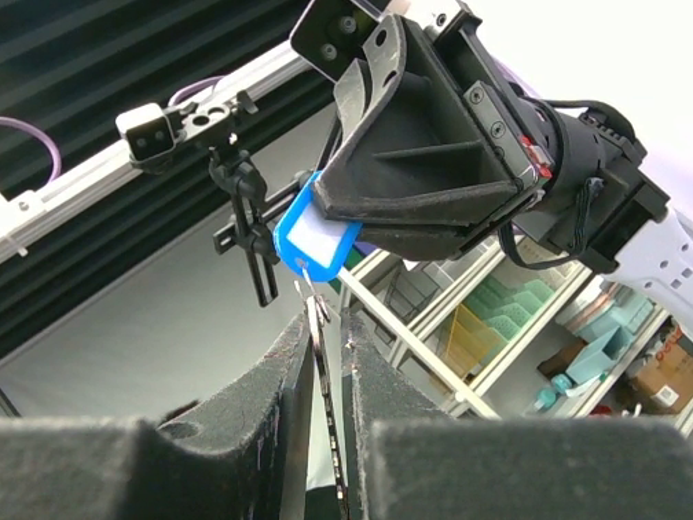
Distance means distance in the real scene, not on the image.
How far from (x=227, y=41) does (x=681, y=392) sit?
233.1 centimetres

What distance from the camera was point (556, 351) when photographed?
7.941 ft

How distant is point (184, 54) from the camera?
2183 mm

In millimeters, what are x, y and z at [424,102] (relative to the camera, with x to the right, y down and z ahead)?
(32, -64, 220)

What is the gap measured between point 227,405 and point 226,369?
2648mm

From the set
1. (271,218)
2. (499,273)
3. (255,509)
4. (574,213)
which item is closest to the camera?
(255,509)

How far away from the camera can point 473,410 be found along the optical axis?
1952 mm

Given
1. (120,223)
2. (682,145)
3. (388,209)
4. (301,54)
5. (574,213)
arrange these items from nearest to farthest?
(388,209) < (301,54) < (574,213) < (682,145) < (120,223)

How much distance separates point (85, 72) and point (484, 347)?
1.793 metres

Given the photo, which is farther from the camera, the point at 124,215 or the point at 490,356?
the point at 124,215

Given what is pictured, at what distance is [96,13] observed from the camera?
5.765 ft

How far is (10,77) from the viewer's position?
1.714 meters

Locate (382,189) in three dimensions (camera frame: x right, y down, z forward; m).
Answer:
(0.012, -0.024, 0.183)

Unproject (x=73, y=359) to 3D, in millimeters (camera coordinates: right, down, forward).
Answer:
(-1301, 475, 2571)

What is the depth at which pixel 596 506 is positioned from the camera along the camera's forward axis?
31 mm

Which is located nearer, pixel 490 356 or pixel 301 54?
pixel 301 54

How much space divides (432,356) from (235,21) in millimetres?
1571

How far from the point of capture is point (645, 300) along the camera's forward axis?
215.4 centimetres

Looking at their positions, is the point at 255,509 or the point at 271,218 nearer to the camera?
the point at 255,509

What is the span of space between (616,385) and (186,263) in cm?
210.7

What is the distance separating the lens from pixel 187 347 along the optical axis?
2648 mm

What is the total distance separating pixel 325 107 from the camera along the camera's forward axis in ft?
10.421

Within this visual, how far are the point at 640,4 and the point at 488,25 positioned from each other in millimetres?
188
